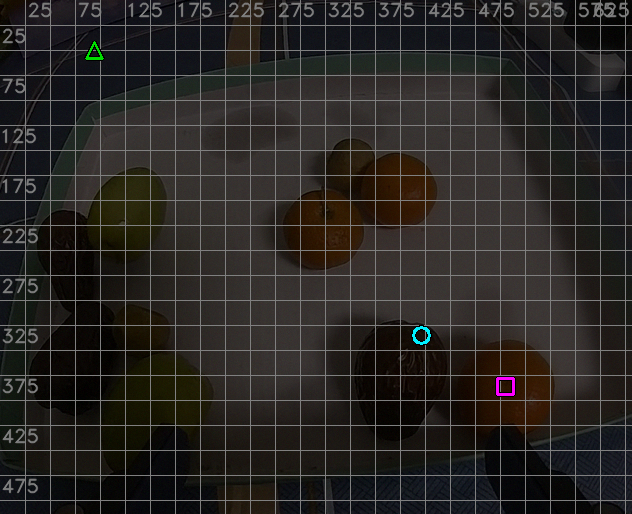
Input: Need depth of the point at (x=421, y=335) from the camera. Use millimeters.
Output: approximately 144 mm
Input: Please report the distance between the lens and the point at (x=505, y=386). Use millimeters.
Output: approximately 128 mm
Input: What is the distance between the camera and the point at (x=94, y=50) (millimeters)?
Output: approximately 346 mm
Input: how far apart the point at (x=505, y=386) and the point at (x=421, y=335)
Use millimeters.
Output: approximately 36 mm
